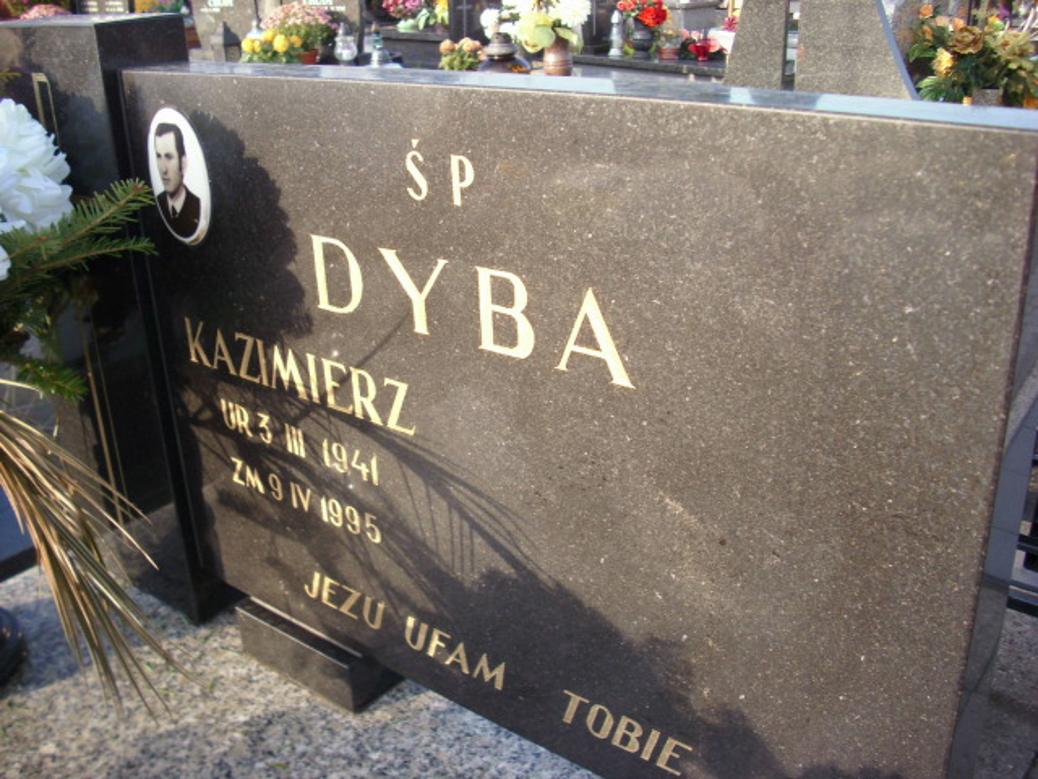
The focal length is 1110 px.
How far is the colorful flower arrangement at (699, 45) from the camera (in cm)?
490.0
